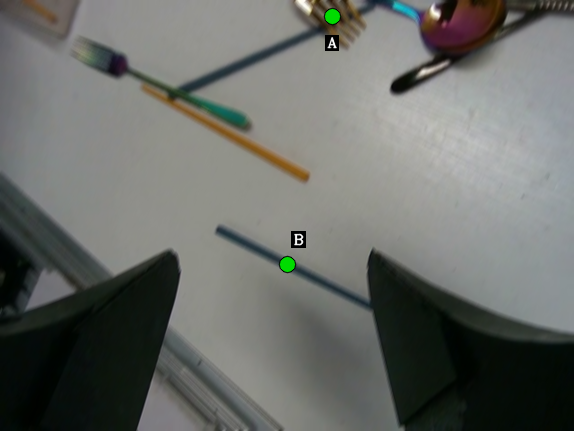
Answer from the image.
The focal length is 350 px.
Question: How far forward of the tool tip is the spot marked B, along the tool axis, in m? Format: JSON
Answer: {"result_m": 0.069}

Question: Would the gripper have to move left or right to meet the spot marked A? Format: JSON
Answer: {"result": "right"}

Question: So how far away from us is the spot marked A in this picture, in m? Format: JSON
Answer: {"result_m": 0.254}

